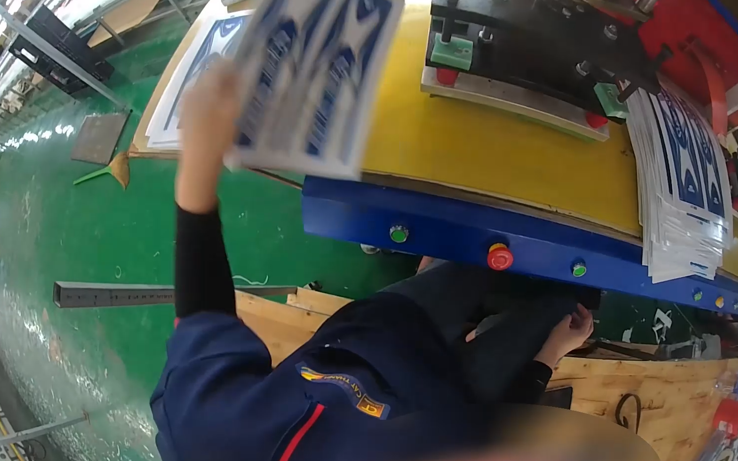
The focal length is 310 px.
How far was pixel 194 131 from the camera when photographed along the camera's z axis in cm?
24.3

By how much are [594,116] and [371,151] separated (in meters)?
0.34

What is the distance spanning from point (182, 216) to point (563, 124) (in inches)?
20.42

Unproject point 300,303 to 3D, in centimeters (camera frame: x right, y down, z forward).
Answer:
(-28.5, 29.9, 121.8)

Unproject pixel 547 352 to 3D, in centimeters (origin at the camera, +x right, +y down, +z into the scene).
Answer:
(32.9, 22.1, 46.0)

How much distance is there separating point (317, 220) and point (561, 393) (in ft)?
2.26

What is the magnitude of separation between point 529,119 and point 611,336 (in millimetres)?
1587

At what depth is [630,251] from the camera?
1.268ft

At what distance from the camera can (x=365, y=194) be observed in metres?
0.44

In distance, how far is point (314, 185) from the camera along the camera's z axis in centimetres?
45.0

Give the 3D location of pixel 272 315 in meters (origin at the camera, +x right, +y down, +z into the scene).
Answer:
(-0.224, 0.195, 0.660)

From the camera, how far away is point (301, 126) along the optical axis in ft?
1.28

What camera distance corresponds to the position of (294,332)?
0.66 meters

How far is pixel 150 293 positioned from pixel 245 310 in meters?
0.27

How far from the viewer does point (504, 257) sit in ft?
1.37

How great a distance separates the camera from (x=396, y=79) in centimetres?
41.5

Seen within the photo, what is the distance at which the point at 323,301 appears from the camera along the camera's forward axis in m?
1.19

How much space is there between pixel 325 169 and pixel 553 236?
0.35 metres
